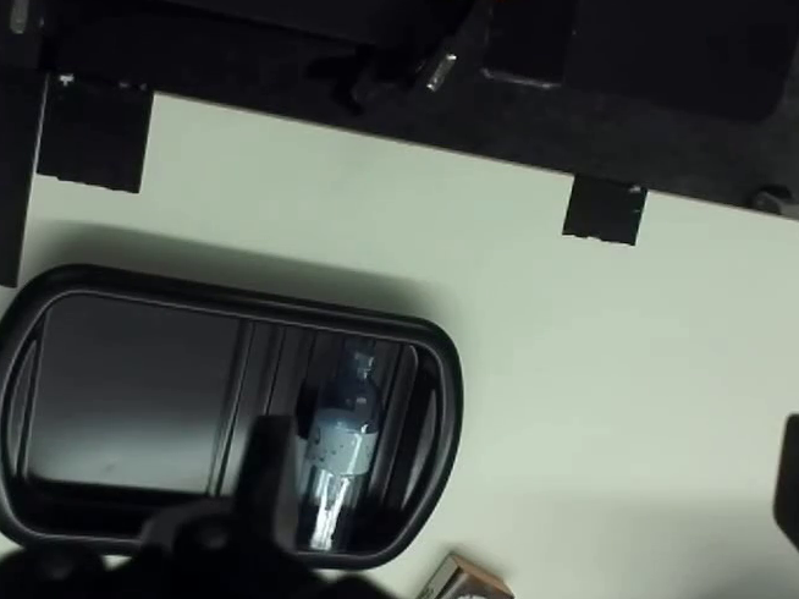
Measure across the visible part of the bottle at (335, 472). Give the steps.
Physical size ≈ 11.9 cm
Edges: (320, 549), (361, 343)
Apparent size = √((361 − 320)² + (549 − 343)²) = 210 px
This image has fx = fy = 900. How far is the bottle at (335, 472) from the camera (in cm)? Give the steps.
Depth = focal length × physical size / apparent size = 900 × 11.9 / 210 = 51.0 cm
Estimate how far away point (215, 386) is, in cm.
47.9
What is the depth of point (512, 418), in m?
0.547
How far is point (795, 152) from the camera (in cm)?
130.0
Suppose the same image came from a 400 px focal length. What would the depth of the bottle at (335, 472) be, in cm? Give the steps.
Depth = focal length × physical size / apparent size = 400 × 11.9 / 210 = 22.7 cm
